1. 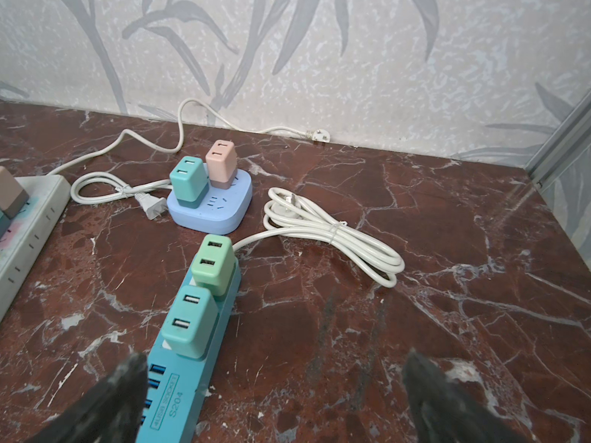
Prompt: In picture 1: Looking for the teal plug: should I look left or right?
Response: left

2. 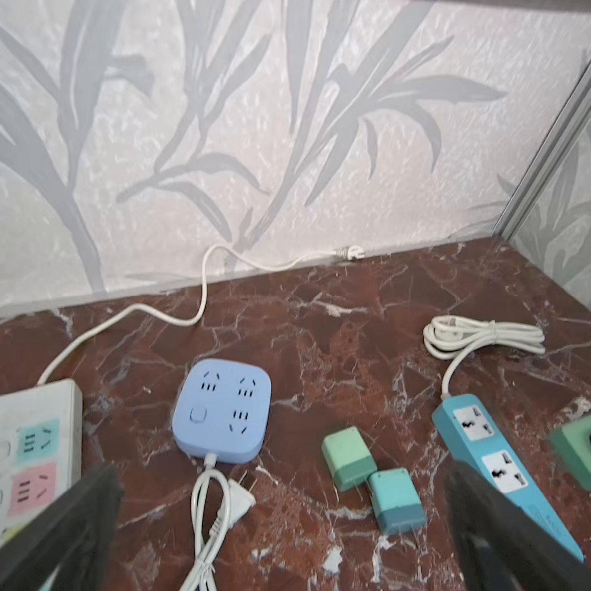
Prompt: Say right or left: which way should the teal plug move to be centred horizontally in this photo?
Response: left

